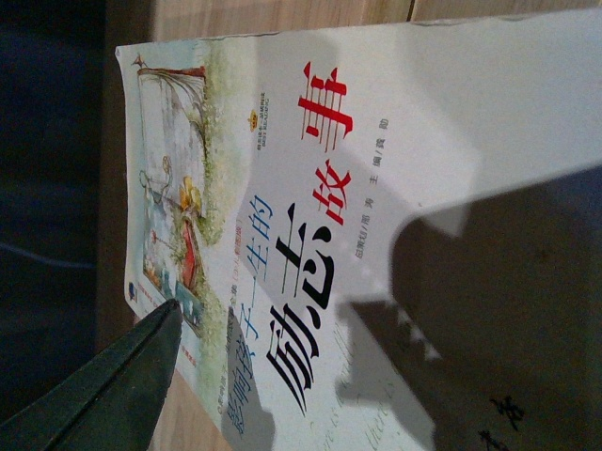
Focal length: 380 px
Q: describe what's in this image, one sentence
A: A mostly white Chinese book with a colourful illustration on its cover lies on a wooden surface, with shadows falling across it and a dark area on the left.
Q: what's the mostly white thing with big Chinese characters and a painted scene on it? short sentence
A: It's a Chinese book seen from the front cover.
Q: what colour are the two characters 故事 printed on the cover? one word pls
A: Red
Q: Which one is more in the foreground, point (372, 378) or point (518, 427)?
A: That would be point (518, 427).
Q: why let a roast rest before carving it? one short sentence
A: Resting helps the meat hold on to its juices when it's cut.
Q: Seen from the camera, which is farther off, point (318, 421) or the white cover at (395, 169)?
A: Point (318, 421) is deeper.
